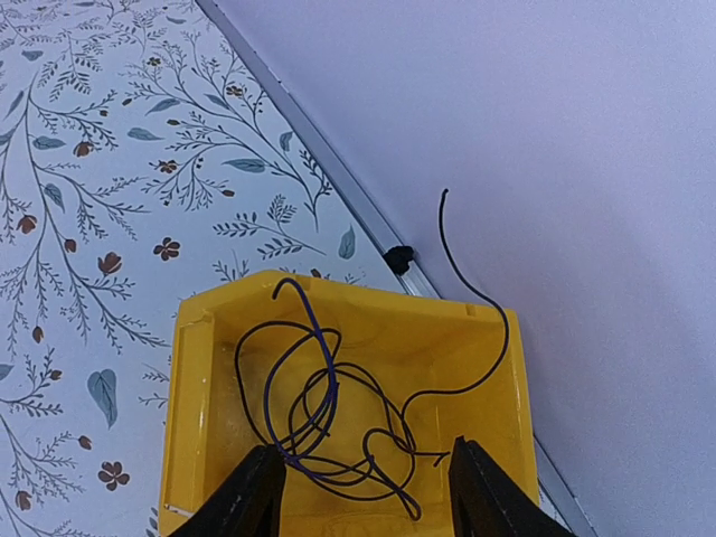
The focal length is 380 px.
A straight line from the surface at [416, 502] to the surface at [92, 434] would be 19.3 cm long.
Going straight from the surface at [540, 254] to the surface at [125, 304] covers 26.1 cm.
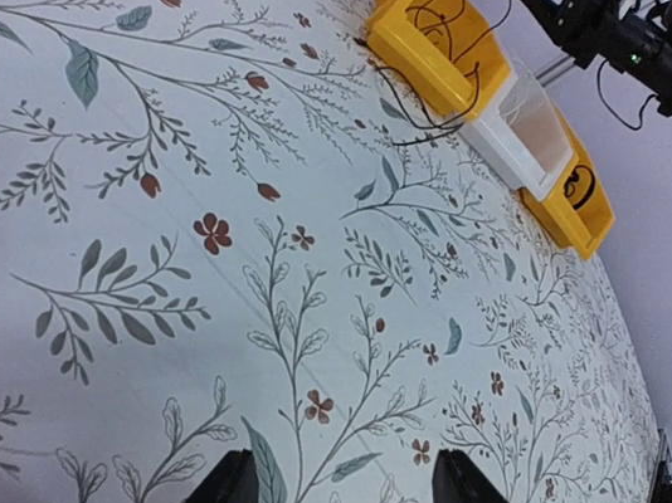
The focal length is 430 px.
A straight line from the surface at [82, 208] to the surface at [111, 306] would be 3.6 cm long.
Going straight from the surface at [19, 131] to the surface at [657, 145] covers 87.0 cm.
